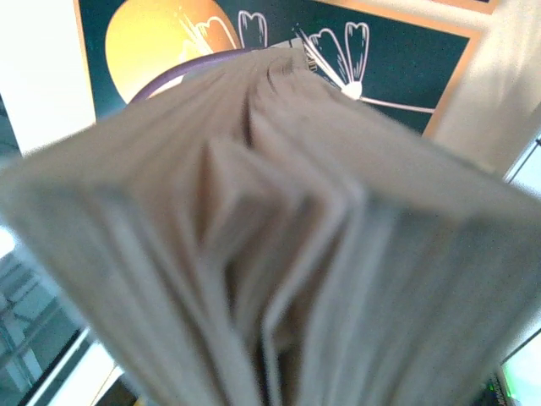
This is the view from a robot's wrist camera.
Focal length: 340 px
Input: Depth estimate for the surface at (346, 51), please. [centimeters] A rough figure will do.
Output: 50cm.
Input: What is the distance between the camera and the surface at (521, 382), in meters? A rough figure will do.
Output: 0.35m.
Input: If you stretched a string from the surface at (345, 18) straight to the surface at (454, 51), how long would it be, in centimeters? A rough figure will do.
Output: 16cm.
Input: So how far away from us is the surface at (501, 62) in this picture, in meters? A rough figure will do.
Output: 0.46m.
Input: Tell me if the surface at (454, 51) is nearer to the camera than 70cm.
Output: Yes.
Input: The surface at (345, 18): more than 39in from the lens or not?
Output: No.
